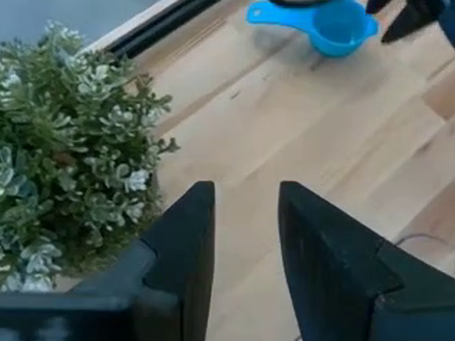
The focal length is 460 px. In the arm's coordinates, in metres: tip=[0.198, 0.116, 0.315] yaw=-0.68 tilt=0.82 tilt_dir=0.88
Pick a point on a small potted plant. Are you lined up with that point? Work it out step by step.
Small potted plant: at (31, 157)
Spot straight below the gripper: (220, 314)
Gap right in the image ≈ -0.104 m
Gap up in the image ≈ 0.061 m
Image right, in the arm's axes = (cos(yaw), sin(yaw)) = (cos(-0.68), sin(-0.68)) = (0.778, -0.629)
Image up, in the arm's axes = (-sin(yaw), cos(yaw)) = (0.629, 0.778)
Move = gap right × image right + gap up × image up = -0.104 × (0.778, -0.629) + 0.061 × (0.629, 0.778) = (-0.043, 0.113) m
New position = tip + move = (0.198, 0.116) + (-0.043, 0.113) = (0.155, 0.229) m
Distance to move = √((-0.043)² + 0.113²) = 0.121 m
Lined up (within 0.02 m)? 0.121 ≥ 0.02, so no
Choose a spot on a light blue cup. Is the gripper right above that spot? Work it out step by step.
Light blue cup: at (337, 24)
Spot straight below the gripper: (220, 314)
Gap right in the image ≈ 0.132 m
Gap up in the image ≈ 0.297 m
Image right, in the arm's axes = (cos(yaw), sin(yaw)) = (cos(-0.68), sin(-0.68)) = (0.778, -0.629)
Image up, in the arm's axes = (-sin(yaw), cos(yaw)) = (0.629, 0.778)
Move = gap right × image right + gap up × image up = 0.132 × (0.778, -0.629) + 0.297 × (0.629, 0.778) = (0.290, 0.148) m
New position = tip + move = (0.198, 0.116) + (0.290, 0.148) = (0.488, 0.264) m
Distance to move = √(0.290² + 0.148²) = 0.326 m
Lined up (within 0.02 m)? 0.326 ≥ 0.02, so no
